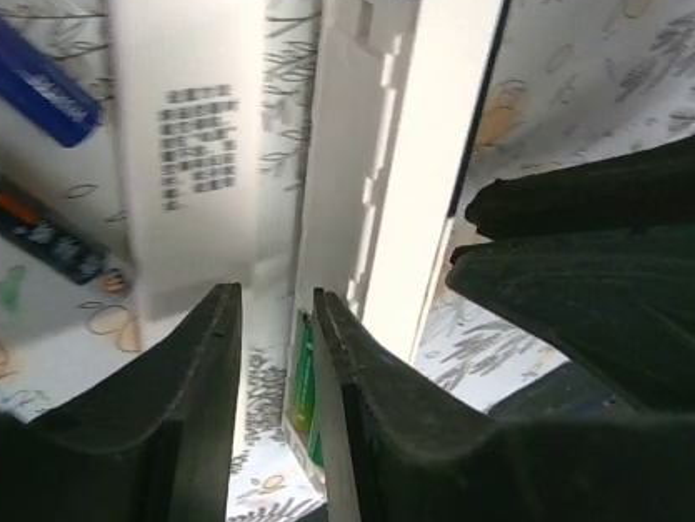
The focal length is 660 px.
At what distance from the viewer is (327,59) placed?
12.6 cm

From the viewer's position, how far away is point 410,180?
125 mm

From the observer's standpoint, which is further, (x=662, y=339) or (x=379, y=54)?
(x=662, y=339)

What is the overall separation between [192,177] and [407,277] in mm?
50

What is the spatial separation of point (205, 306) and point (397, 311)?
45mm

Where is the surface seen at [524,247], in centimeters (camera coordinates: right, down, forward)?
(3.7, -0.3, 14.1)

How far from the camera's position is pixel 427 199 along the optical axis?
0.13 m

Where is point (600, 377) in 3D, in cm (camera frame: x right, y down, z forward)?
(5.6, 2.6, 15.3)

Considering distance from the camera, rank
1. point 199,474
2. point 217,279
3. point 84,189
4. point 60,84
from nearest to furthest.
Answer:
point 199,474, point 60,84, point 84,189, point 217,279

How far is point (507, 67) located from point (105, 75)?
9.7 centimetres

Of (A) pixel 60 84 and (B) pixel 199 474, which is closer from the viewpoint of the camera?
(B) pixel 199 474

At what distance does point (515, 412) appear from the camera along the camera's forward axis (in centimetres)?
31.0

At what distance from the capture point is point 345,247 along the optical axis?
14.0 centimetres

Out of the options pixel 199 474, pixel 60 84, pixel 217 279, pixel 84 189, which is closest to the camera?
pixel 199 474

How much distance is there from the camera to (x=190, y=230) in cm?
13.9

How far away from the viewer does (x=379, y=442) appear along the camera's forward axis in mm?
67

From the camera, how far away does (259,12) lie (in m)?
0.11

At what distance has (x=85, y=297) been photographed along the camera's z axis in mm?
140

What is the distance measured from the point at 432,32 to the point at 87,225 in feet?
0.25

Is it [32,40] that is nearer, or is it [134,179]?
[32,40]

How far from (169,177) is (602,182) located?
0.299 feet

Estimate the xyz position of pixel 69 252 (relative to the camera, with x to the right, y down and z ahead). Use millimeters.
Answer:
(-53, -1, 120)
